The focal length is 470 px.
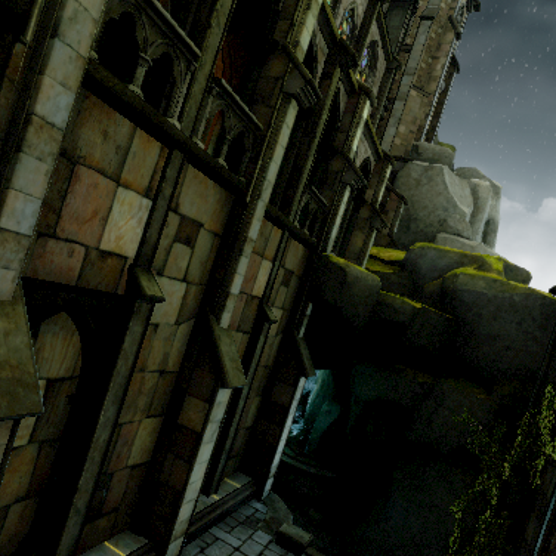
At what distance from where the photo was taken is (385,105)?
104 feet

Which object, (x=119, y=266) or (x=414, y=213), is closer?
(x=119, y=266)

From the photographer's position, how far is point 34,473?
282 inches

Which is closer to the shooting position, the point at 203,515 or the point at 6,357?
the point at 6,357

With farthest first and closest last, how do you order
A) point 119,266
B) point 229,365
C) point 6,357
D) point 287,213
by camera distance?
point 287,213, point 229,365, point 119,266, point 6,357

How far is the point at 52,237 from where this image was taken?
6338 millimetres

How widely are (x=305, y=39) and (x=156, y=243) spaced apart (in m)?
6.23

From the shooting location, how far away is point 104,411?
25.9 feet

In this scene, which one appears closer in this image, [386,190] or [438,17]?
[386,190]

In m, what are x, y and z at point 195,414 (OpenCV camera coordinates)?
(-1.84, 3.03, 10.23)

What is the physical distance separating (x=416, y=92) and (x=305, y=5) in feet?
76.2

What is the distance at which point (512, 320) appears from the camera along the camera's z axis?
1891 cm

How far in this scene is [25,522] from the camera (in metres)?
7.27

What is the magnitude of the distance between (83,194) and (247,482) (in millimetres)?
11816

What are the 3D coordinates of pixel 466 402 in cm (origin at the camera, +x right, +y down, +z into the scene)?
(681, 460, 1792)

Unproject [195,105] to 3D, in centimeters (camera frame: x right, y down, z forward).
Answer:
(-150, -307, 848)

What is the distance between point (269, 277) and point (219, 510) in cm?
677

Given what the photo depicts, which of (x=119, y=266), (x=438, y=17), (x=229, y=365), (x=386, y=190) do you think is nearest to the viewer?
(x=119, y=266)

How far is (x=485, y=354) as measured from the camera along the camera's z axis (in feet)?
63.4

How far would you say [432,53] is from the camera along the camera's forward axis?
32588 mm

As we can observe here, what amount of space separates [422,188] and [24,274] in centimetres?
2664

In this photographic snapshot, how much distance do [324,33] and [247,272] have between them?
694 cm

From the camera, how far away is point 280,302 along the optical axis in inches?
595
